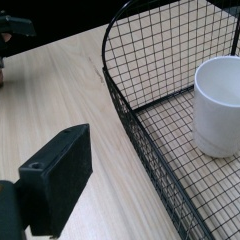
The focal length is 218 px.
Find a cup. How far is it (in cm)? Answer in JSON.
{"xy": [230, 105], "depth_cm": 18.7}
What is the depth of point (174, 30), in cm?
46.5
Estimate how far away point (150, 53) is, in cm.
42.8
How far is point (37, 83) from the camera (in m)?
0.407
